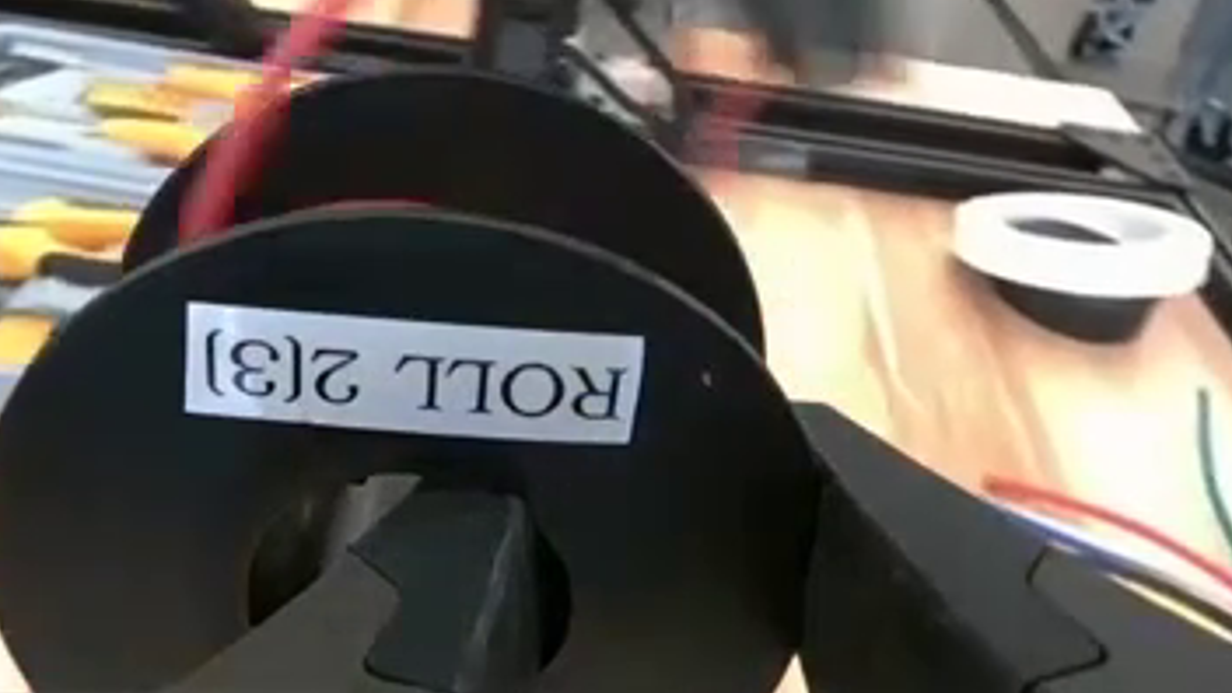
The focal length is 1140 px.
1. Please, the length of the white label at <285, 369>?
Approx. 35 mm.
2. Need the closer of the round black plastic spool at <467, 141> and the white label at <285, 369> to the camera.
The white label.
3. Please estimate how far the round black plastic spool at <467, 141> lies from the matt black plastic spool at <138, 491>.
Approx. 44 mm.
